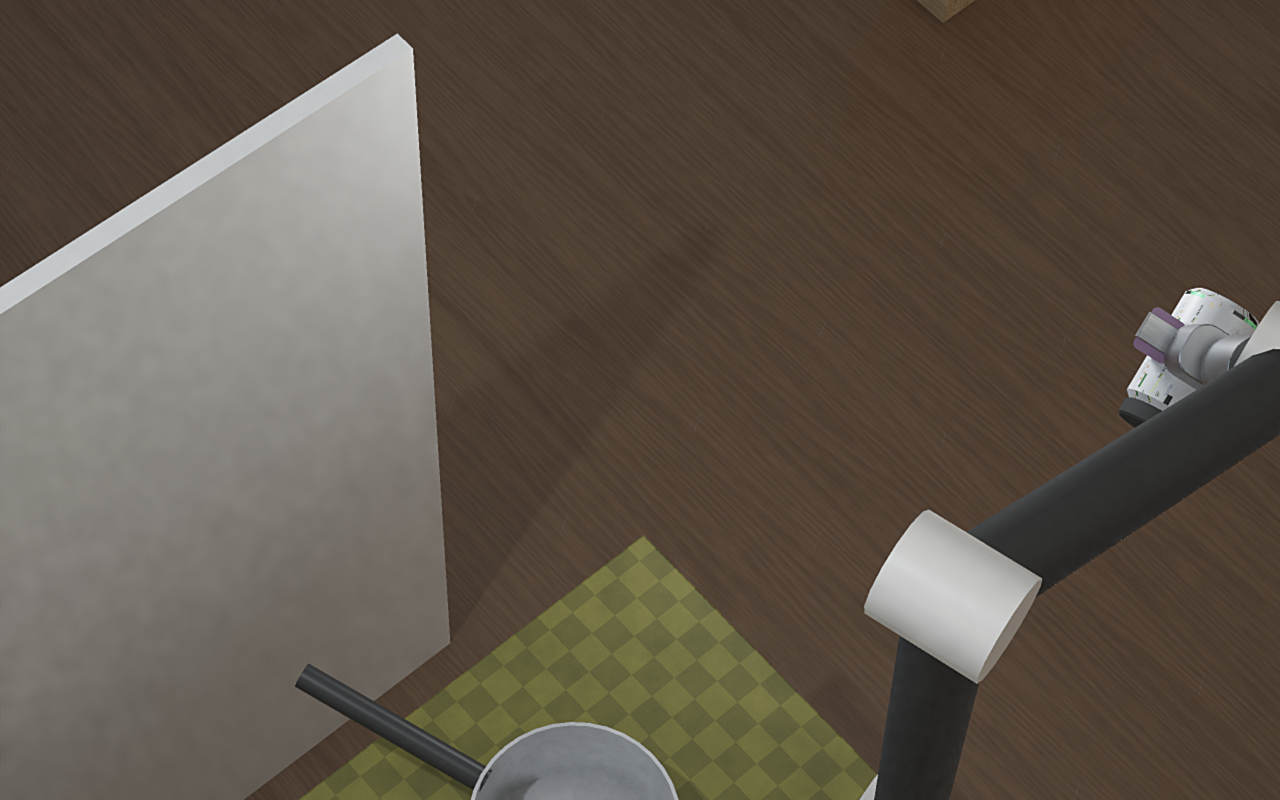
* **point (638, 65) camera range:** 347 centimetres.
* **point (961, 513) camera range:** 313 centimetres.
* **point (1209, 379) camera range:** 187 centimetres.
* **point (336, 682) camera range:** 204 centimetres.
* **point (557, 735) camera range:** 207 centimetres.
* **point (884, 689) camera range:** 301 centimetres.
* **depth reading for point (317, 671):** 204 centimetres.
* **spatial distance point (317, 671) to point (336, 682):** 2 centimetres.
